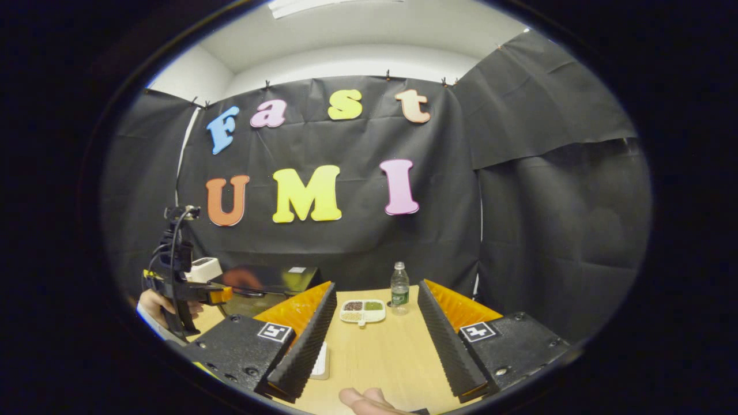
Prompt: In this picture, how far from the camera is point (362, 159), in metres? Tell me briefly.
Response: It's roughly 0.887 m from the lens.

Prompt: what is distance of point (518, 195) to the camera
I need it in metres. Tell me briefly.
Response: 0.599 m.

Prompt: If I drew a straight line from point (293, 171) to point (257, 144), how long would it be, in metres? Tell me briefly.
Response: Best guess: 0.315 m.

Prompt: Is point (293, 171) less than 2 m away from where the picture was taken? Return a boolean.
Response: true

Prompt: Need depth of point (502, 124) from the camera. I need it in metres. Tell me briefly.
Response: I'd estimate 0.598 m.

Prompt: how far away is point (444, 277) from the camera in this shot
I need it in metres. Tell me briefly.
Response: About 0.876 m from the camera.

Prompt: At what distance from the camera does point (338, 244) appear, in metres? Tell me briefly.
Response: It's about 0.867 m away.

